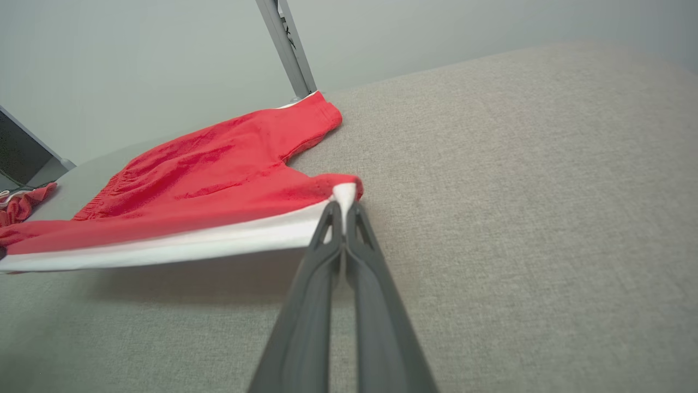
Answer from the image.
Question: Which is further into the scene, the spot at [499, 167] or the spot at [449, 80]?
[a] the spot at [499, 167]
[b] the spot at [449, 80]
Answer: b

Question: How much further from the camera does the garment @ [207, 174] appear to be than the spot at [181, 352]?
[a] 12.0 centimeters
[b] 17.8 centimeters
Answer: a

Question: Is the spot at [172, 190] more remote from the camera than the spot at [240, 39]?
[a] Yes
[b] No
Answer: b

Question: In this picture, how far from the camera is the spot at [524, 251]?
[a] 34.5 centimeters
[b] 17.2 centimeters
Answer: b

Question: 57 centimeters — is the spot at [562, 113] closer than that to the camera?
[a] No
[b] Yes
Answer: b

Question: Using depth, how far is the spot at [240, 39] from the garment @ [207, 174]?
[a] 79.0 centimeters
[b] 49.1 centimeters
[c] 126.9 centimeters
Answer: b

